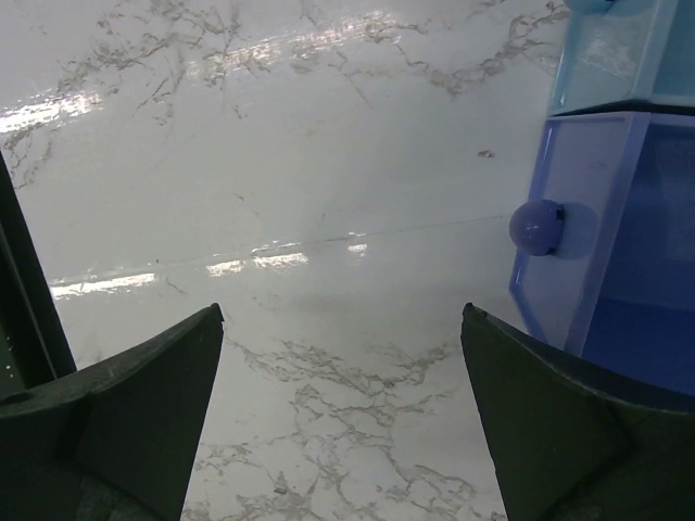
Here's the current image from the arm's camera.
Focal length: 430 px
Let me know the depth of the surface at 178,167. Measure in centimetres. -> Approx. 20.1 centimeters
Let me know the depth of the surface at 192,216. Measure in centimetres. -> Approx. 20.6 centimeters
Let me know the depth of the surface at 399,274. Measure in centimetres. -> Approx. 19.5 centimeters
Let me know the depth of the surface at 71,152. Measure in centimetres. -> Approx. 20.9 centimeters
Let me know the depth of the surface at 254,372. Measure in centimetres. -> Approx. 22.3 centimeters
